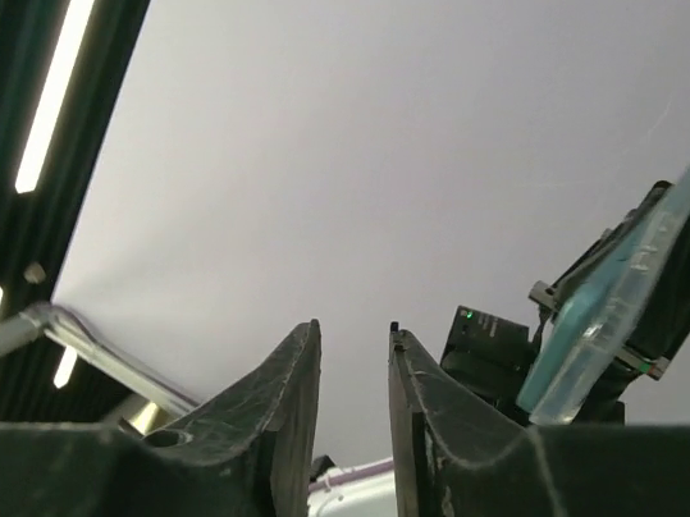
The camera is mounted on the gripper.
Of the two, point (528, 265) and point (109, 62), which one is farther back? Point (109, 62)
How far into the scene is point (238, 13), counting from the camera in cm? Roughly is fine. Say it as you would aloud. Seventy-two centimetres
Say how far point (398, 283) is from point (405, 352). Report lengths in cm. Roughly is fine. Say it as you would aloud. Sixty-five centimetres
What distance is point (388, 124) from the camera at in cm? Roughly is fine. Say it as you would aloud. Seventy-one centimetres
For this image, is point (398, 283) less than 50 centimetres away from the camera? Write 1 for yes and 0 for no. 0
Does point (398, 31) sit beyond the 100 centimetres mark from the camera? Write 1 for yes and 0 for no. 0
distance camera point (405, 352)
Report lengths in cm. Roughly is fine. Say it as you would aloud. Twelve centimetres
